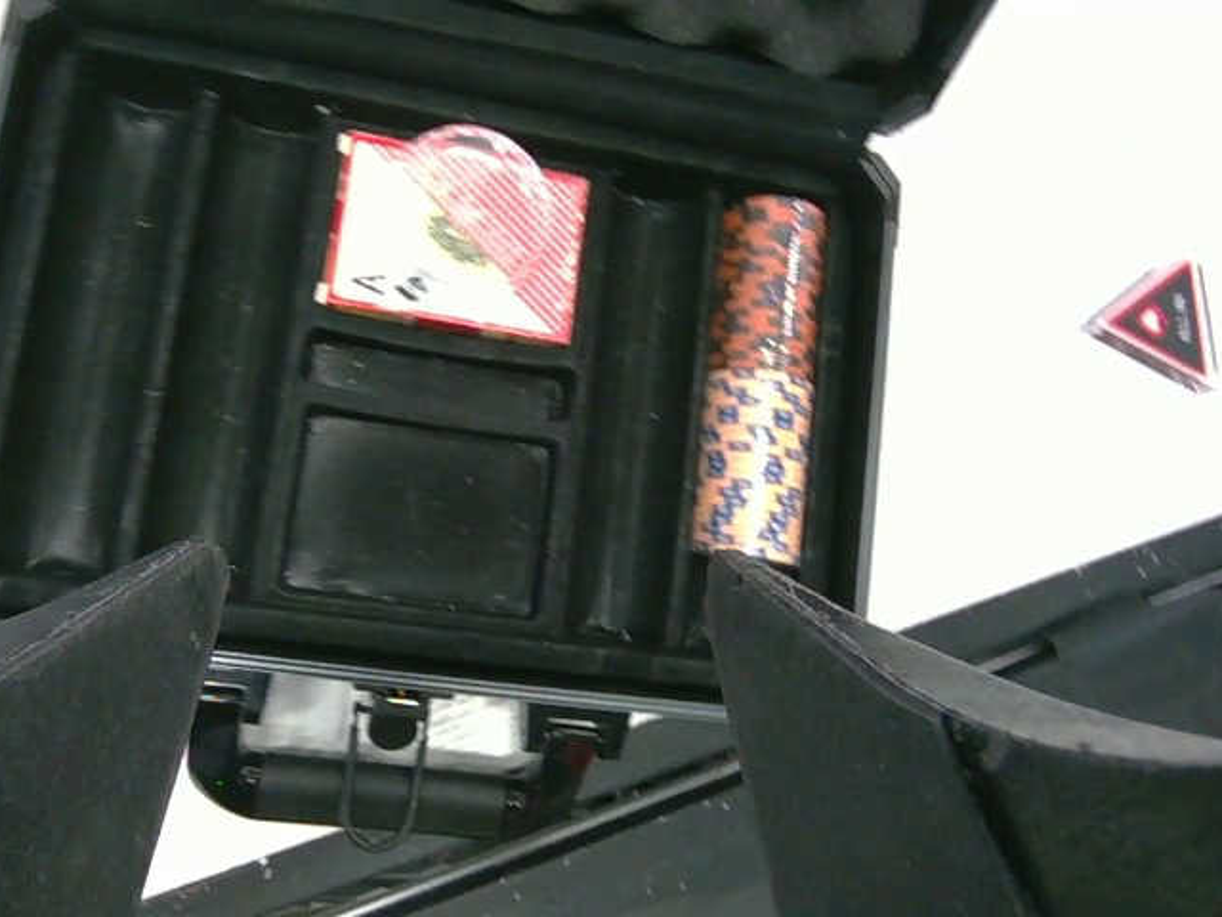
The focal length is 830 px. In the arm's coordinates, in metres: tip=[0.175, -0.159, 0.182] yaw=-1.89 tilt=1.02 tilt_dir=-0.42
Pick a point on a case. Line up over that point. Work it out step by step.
Case: pixel (430, 478)
Going straight down, the gripper lands at: (404, 566)
Gap right in the image ~ 0.009 m
Gap up in the image ~ 0.033 m
Image right, in the arm's axes = (cos(yaw), sin(yaw)) = (cos(-1.89), sin(-1.89)) = (-0.314, -0.949)
Image up, in the arm's axes = (-sin(yaw), cos(yaw)) = (0.949, -0.314)
Move = gap right * image right + gap up * image up = 0.009 * (-0.314, -0.949) + 0.033 * (0.949, -0.314) = (0.028, -0.019) m
Goal = tip + move = (0.175, -0.159) + (0.028, -0.019) = (0.203, -0.178) m
Distance to move = sqrt(0.028**2 + (-0.019)**2) = 0.034 m
Lined up before moving (within 0.02 m)? 0.034 >= 0.02, so no
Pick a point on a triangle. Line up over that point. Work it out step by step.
Triangle: pixel (1150, 323)
Going straight down, the gripper lands at: (404, 566)
Gap right in the image ~ 0.341 m
Gap up in the image ~ 0.115 m
Image right, in the arm's axes = (cos(yaw), sin(yaw)) = (cos(-1.89), sin(-1.89)) = (-0.314, -0.949)
Image up, in the arm's axes = (-sin(yaw), cos(yaw)) = (0.949, -0.314)
Move = gap right * image right + gap up * image up = 0.341 * (-0.314, -0.949) + 0.115 * (0.949, -0.314) = (0.002, -0.360) m
Goal = tip + move = (0.175, -0.159) + (0.002, -0.360) = (0.177, -0.519) m
Distance to move = sqrt(0.002**2 + (-0.360)**2) = 0.360 m
Lined up before moving (within 0.02 m)? 0.360 >= 0.02, so no
